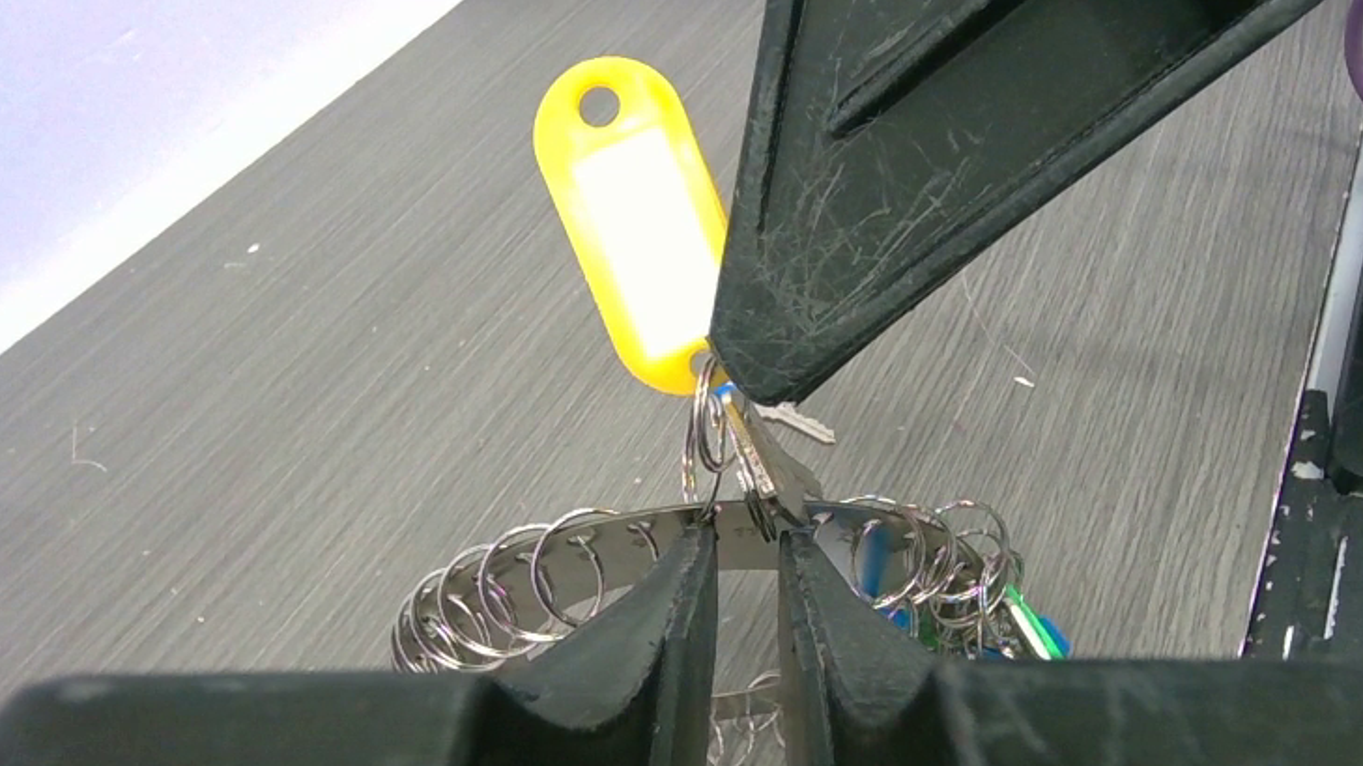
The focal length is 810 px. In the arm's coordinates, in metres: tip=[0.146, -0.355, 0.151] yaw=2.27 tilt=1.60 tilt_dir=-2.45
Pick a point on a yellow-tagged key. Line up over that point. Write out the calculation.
Yellow-tagged key: pixel (623, 167)
Where the gripper would land: (745, 548)
Offset right in the picture ≈ -0.002 m
Offset up in the picture ≈ 0.018 m
Picture right, in the arm's axes = (cos(yaw), sin(yaw)) = (cos(2.27), sin(2.27)) = (-0.644, 0.765)
Picture up, in the arm's axes = (-sin(yaw), cos(yaw)) = (-0.765, -0.644)
Move = offset right × picture right + offset up × picture up = -0.002 × (-0.644, 0.765) + 0.018 × (-0.765, -0.644) = (-0.012, -0.013) m
Goal = tip + move = (0.146, -0.355) + (-0.012, -0.013) = (0.134, -0.368) m
Length of the move = √((-0.012)² + (-0.013)²) = 0.018 m
Already lined up (within 0.02 m)? 0.018 < 0.02, so yes
